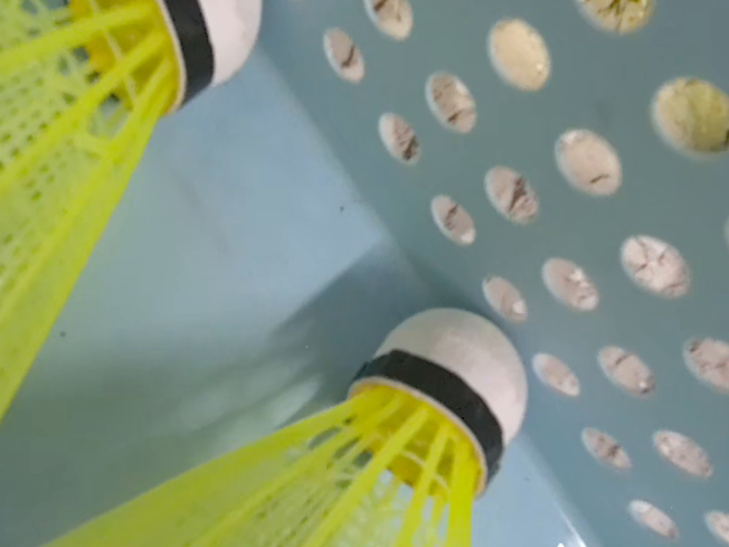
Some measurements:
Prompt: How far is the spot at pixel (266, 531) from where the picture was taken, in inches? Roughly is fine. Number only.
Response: 4

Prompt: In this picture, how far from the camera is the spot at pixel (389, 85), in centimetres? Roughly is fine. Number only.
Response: 11

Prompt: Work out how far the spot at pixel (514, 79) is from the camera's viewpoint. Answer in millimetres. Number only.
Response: 93

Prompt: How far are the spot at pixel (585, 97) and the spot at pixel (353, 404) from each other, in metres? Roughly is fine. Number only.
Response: 0.05

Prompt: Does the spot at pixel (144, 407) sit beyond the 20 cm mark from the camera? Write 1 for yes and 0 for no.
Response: 0

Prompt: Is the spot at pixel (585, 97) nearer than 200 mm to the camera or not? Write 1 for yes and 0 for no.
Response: 1

